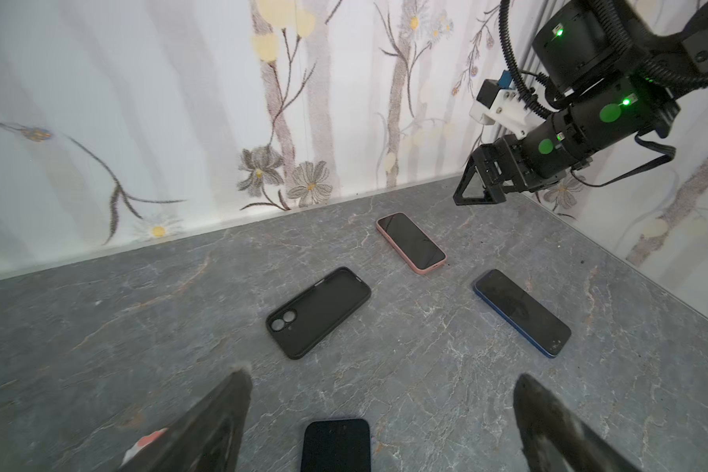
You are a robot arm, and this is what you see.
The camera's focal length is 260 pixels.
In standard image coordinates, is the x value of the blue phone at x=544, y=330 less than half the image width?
no

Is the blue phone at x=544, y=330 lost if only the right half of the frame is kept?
no

